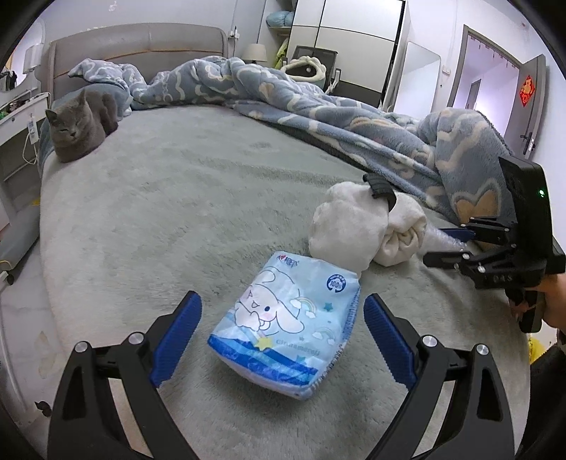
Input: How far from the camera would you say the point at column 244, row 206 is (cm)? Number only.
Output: 22.2
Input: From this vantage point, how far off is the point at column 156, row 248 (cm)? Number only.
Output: 16.2
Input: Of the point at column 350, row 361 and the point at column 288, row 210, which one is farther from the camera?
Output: point at column 288, row 210
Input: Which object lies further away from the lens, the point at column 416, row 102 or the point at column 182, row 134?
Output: point at column 416, row 102
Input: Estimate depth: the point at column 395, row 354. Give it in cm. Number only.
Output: 7.2
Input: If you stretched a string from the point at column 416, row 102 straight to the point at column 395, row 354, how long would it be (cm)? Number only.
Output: 254.8
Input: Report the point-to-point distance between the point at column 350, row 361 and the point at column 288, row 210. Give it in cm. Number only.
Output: 15.8
